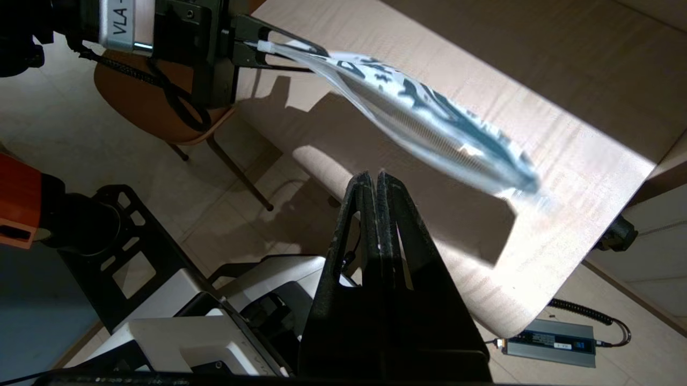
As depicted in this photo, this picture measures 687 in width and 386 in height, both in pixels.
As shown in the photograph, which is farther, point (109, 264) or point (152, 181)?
point (152, 181)

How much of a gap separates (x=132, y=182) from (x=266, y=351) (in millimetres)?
1087

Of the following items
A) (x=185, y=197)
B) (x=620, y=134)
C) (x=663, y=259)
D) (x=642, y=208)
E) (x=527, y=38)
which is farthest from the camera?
(x=185, y=197)

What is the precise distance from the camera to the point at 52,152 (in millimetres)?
1442

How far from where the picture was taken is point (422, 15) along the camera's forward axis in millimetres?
409

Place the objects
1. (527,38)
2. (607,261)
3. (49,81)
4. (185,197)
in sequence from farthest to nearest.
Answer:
(49,81), (185,197), (607,261), (527,38)

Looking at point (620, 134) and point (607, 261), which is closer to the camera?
point (620, 134)

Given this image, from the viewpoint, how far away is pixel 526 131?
1.139 feet

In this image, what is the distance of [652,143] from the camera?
32.6 cm

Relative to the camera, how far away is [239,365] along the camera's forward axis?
45.7cm

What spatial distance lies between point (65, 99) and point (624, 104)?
1941 mm

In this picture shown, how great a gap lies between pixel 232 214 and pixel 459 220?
1.013 meters

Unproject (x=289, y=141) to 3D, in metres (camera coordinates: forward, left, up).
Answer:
(0.399, 0.065, 0.059)

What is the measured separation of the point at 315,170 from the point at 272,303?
58.6 centimetres

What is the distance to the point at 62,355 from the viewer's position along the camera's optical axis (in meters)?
1.088

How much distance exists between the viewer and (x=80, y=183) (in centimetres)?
137.0

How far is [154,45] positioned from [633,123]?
42.4cm

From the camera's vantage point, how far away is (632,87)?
345mm

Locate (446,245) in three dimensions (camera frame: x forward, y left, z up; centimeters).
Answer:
(32.6, -9.4, -4.9)

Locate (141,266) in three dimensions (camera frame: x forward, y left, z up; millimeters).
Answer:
(570, 339, -123)

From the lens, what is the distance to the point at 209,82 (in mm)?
254

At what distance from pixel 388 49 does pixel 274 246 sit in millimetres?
871

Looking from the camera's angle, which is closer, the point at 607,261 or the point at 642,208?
the point at 642,208
